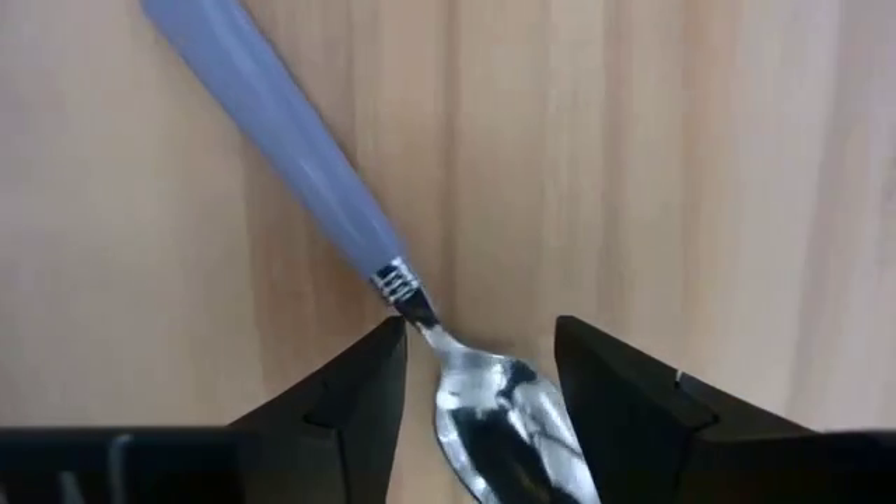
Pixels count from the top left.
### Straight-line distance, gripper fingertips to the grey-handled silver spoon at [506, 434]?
29 millimeters.

